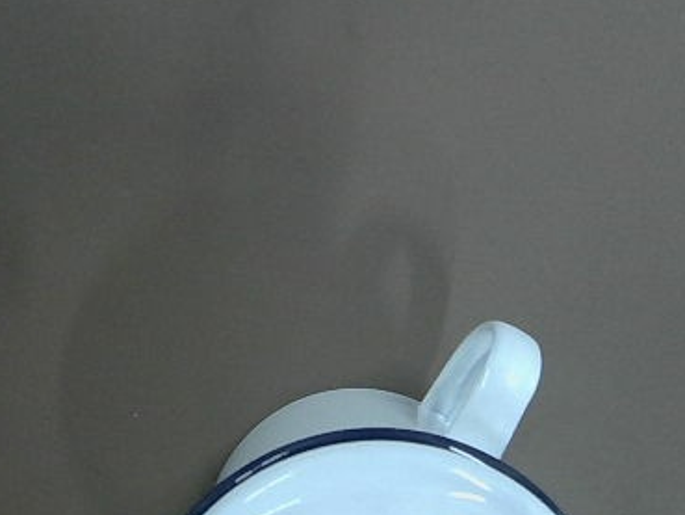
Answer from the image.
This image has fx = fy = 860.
the spot at x=489, y=359 distance to camera = 222 mm.
spatial distance the spot at x=219, y=214 to the spot at x=674, y=220 = 153 mm.
the spot at x=489, y=359 distance from the spot at x=21, y=276 = 159 mm.
camera range to the spot at x=674, y=220 = 293 mm.
distance from camera to the spot at x=21, y=276 = 285 mm.
the spot at x=515, y=119 camera depth = 290 mm.
3D dist the spot at x=64, y=261 to the spot at x=515, y=119 = 158 mm.
